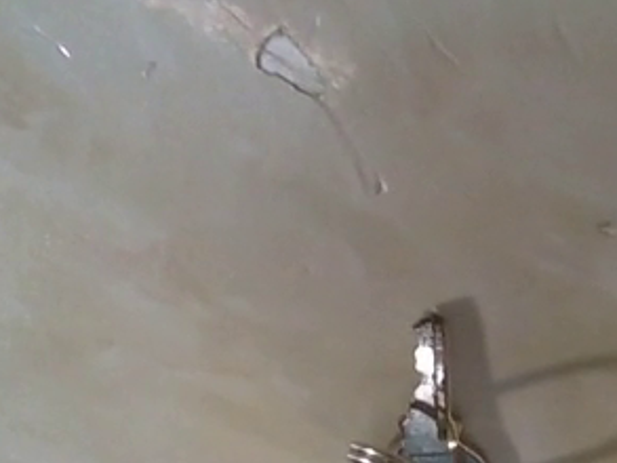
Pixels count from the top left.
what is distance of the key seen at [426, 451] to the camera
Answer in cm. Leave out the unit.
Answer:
9.8
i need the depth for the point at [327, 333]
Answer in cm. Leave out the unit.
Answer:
9.5
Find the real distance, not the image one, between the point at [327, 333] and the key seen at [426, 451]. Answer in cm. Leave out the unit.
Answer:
1.9
